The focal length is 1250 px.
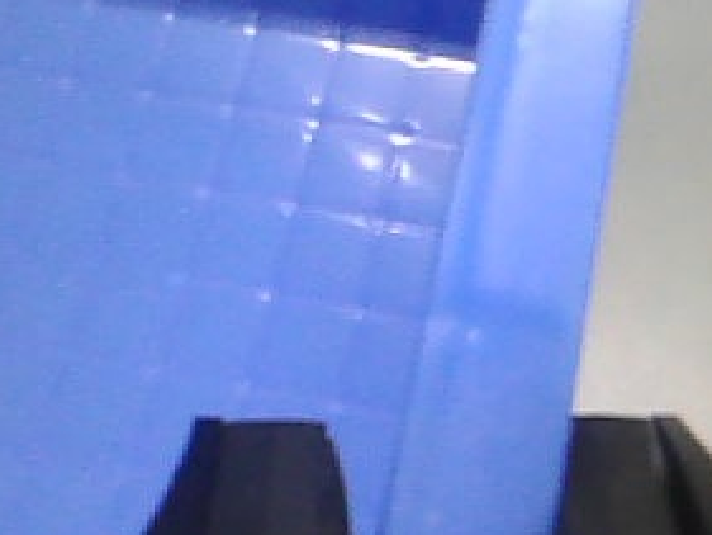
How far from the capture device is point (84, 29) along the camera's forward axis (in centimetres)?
30.4

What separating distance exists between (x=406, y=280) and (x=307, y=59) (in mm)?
60

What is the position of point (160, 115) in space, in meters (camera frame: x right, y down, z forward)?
(-0.046, -0.036, 0.295)

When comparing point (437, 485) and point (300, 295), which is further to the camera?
point (300, 295)

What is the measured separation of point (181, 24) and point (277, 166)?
45 millimetres

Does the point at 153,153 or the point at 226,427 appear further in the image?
the point at 153,153

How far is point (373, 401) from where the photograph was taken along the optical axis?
273 millimetres

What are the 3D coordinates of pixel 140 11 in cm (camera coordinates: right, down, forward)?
(-5.3, -6.3, 30.5)

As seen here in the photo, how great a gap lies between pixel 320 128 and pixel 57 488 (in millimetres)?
98

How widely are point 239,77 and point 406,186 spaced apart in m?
0.049

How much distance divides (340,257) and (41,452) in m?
0.076

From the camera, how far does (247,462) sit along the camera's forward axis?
107 mm

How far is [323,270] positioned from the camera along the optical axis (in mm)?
283

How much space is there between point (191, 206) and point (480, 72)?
0.143m

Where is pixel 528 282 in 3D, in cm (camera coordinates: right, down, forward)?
(1.8, 0.2, 13.3)

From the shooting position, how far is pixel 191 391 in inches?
10.72

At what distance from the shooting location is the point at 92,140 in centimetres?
29.4

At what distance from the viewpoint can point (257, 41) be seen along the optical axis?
0.301 meters

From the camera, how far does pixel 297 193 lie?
287 mm

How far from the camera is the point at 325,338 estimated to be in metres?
0.279
